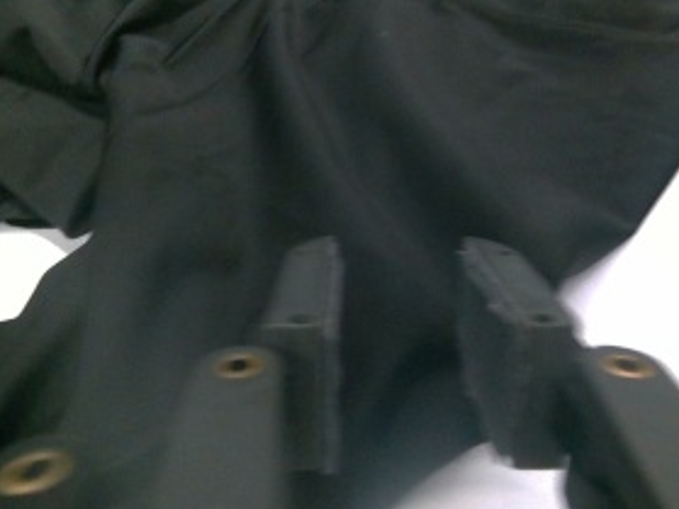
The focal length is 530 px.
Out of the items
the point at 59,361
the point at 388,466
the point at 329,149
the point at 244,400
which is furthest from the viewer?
the point at 329,149

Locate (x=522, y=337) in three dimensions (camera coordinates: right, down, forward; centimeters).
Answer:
(2.5, 1.1, 7.2)

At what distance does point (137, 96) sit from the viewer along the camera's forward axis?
17.5cm

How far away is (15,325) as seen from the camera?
12.9 centimetres

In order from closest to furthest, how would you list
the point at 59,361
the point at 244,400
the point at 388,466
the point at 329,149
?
1. the point at 244,400
2. the point at 388,466
3. the point at 59,361
4. the point at 329,149

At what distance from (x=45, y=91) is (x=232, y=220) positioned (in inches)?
3.83

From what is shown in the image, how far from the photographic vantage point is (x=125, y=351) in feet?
0.38

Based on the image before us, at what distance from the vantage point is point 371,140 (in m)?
0.17

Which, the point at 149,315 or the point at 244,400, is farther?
the point at 149,315

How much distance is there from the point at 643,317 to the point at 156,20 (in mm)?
194

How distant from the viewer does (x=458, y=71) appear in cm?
18.9

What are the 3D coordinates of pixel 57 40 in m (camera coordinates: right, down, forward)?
(-0.099, -0.075, 0.186)

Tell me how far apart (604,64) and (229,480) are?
0.20m

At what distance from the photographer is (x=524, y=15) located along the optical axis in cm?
20.7

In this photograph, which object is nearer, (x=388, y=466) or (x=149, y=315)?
(x=388, y=466)

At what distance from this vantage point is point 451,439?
10.0 centimetres

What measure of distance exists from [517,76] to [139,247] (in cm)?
14.3

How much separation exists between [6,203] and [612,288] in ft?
0.61

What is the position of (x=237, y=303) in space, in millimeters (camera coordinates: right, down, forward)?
(-25, 12, 129)

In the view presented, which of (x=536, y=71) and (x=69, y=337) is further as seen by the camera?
(x=536, y=71)

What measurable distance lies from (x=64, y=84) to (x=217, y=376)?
0.16 meters

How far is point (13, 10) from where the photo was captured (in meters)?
0.19

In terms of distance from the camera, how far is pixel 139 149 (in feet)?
0.53
